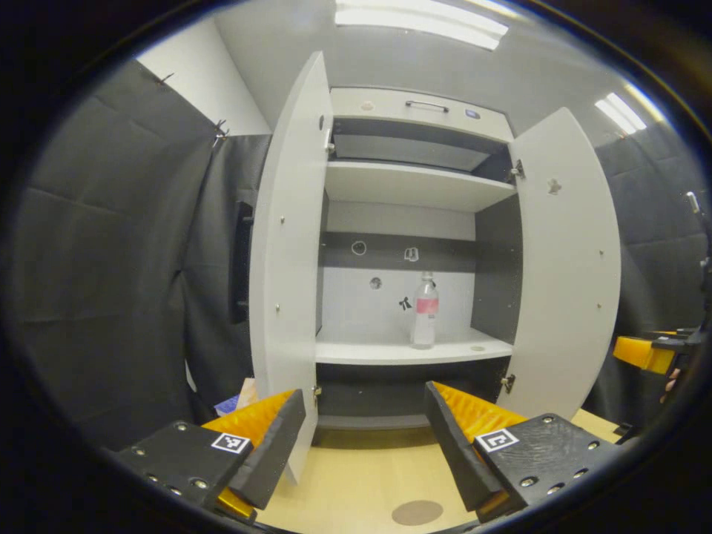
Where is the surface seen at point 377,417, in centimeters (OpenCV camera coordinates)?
(5.3, 43.1, 48.7)

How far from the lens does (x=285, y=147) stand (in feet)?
0.730

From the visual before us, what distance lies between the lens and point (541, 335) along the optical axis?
379mm

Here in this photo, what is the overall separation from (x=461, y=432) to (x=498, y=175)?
75.2 cm

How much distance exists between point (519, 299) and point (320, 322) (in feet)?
1.897

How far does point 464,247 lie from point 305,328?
632 millimetres

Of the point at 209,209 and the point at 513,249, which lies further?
the point at 209,209

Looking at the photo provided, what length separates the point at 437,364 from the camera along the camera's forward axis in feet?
2.290

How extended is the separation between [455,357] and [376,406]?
0.271 metres

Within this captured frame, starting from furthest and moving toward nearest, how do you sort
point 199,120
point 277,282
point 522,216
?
point 199,120, point 522,216, point 277,282

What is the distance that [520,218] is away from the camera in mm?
505

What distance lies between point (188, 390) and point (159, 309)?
1.384ft

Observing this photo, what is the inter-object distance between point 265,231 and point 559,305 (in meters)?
0.523

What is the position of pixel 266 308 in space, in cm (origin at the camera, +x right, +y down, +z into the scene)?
(-8.4, 4.5, 20.9)

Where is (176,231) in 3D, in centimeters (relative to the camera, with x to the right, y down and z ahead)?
(-79.1, -18.4, 81.9)

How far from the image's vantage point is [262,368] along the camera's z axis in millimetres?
200

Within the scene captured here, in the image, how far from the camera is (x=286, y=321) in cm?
27.1

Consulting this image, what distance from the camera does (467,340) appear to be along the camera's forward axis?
58.9cm

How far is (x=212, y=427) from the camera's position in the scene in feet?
0.241

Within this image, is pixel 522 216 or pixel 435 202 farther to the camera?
pixel 435 202

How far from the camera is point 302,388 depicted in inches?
13.03

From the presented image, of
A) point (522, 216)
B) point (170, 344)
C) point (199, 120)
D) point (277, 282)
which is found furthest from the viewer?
point (199, 120)

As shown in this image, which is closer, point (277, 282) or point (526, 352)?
point (277, 282)
